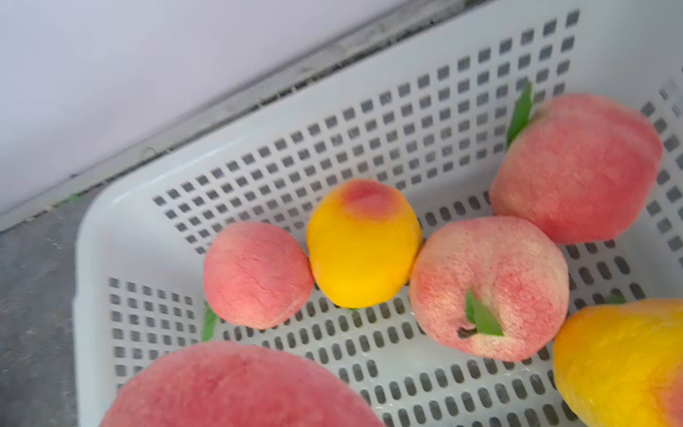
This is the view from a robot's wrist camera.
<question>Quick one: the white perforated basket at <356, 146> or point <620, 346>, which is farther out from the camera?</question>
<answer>the white perforated basket at <356, 146></answer>
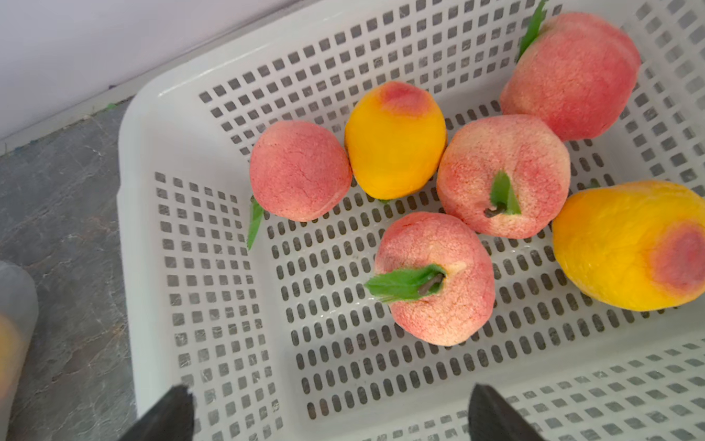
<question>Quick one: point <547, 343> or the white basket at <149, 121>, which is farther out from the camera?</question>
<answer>point <547, 343></answer>
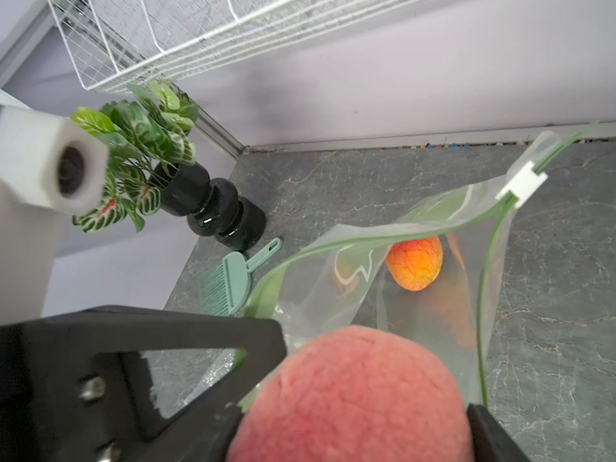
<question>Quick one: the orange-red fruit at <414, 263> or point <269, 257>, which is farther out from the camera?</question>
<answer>point <269, 257></answer>
